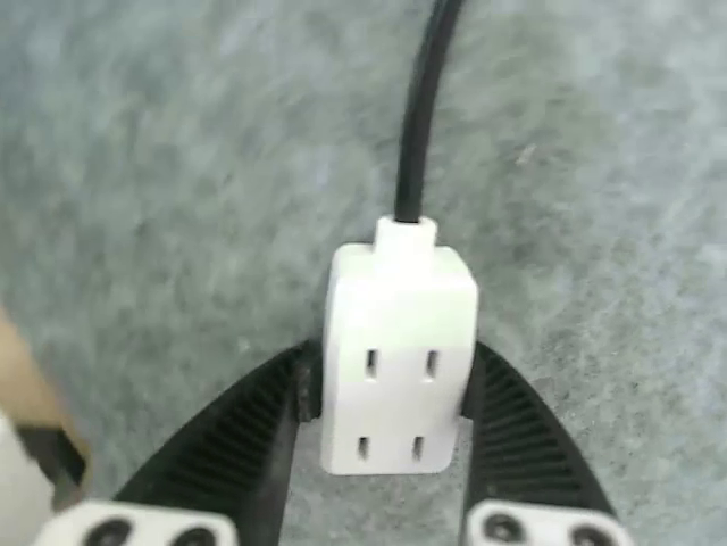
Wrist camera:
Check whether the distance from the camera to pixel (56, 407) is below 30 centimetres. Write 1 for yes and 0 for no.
1
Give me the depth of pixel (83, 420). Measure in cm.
About 12.1 centimetres from the camera.
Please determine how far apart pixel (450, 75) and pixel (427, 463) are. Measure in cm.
~8.9 centimetres
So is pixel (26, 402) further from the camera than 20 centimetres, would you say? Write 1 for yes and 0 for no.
0
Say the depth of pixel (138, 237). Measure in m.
Roughly 0.105 metres.
